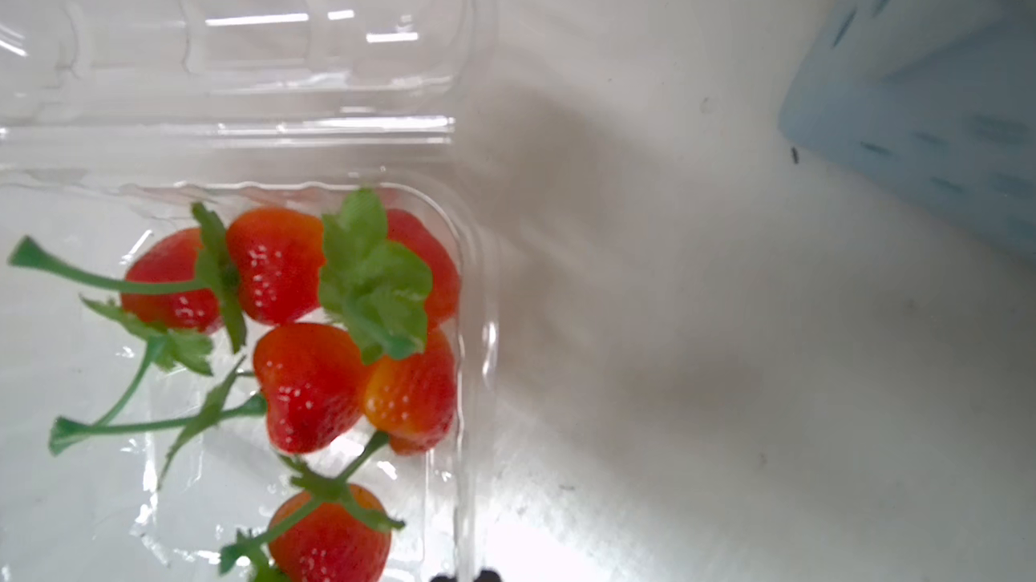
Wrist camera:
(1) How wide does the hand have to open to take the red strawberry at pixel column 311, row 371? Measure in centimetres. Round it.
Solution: About 2 cm across.
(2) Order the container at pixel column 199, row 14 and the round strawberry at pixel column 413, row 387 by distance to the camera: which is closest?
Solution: The round strawberry, I think.
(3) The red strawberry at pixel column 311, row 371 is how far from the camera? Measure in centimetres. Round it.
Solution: 12 cm from the camera.
